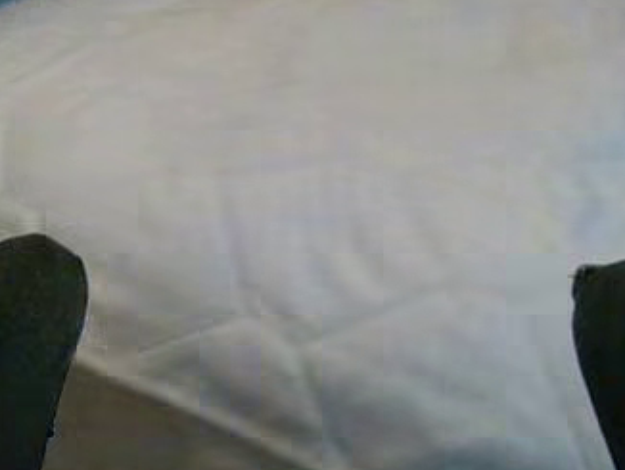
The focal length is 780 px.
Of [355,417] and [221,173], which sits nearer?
[355,417]

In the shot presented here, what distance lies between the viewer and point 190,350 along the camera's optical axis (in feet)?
1.462

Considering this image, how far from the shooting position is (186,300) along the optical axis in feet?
1.474

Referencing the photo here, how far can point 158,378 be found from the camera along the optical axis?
0.455 meters

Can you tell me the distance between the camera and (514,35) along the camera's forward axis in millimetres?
617

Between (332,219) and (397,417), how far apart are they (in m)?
0.118

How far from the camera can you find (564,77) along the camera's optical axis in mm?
559

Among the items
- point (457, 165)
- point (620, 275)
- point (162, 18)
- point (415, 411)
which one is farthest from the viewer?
point (162, 18)

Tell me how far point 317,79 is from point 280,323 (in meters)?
0.218

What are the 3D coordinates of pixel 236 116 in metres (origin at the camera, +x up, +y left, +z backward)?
(0.081, 0.053, -0.537)

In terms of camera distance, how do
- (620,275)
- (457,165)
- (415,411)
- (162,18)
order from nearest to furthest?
(620,275) < (415,411) < (457,165) < (162,18)

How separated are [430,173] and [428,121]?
5.8 centimetres

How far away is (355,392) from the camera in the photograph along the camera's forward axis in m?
0.412

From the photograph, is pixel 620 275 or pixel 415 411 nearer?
pixel 620 275

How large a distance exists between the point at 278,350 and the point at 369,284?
2.37 inches

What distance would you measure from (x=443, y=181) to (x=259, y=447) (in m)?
0.188

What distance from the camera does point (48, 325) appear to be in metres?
0.088

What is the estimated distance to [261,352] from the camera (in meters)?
0.430

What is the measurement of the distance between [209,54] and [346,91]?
0.122 m

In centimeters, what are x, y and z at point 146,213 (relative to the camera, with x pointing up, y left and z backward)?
(1.3, 10.2, -47.8)

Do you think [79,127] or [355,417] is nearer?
[355,417]

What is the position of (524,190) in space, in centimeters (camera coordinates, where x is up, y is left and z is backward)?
(2.5, -12.1, -46.1)

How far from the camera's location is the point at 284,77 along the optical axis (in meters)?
0.578
